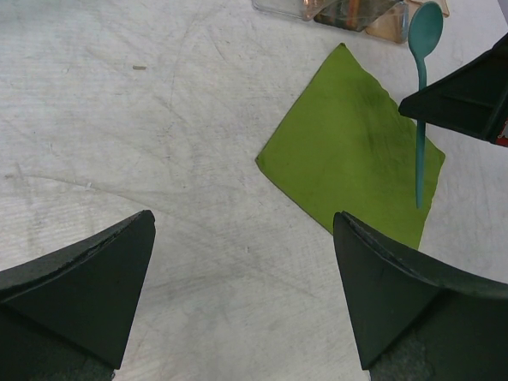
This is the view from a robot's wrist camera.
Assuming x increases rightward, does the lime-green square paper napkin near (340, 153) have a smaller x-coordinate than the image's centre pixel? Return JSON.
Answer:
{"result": "no"}
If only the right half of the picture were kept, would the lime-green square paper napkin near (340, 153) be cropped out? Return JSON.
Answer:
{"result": "no"}
